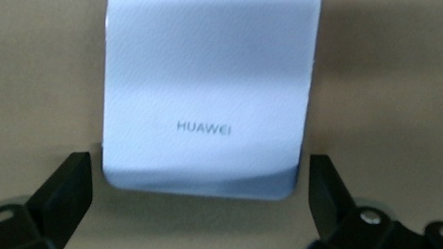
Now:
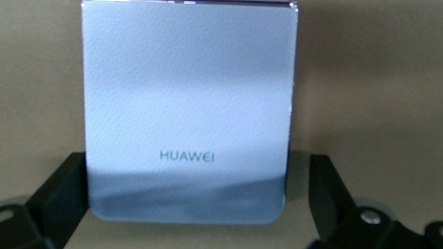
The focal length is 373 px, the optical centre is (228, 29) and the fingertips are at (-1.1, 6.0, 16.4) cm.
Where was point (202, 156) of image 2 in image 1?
[219, 129]
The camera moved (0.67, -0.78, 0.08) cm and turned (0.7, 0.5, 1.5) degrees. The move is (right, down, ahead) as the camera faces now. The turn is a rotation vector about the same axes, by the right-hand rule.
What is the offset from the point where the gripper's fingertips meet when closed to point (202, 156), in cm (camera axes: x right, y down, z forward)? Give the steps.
Same point in image 1: (219, 129)
Lens distortion: small
Corrected for the turn = (219, 129) rotated by (-0.7, -0.5, -1.5) degrees = (218, 134)
Parallax in y = 134 - 156 = -22 px
Pixels from centre = 134 - 29 = 105 px
Depth = (focal length × move down - pixels from centre × move ahead) / parallax = (373 × (-0.78) - 105 × 0.08) / (-22) = (-290.94 - 8.4) / (-22) = -299.34 / (-22) = 13.6 cm
Right of the camera = (x - centre x) × depth / focal length = (202 - 228) × 13.6 / 373 = -0.9 cm
Down from the camera = (y - centre y) × depth / focal length = (156 - 29) × 13.6 / 373 = 4.6 cm
Offset = (right, down, depth) - fingertips = (-0.9, 4.6, 13.6) - (-1.1, 6.0, 16.4) = (0.2, -1.4, -2.8) cm
Would the fingertips close on that exact spot? maybe
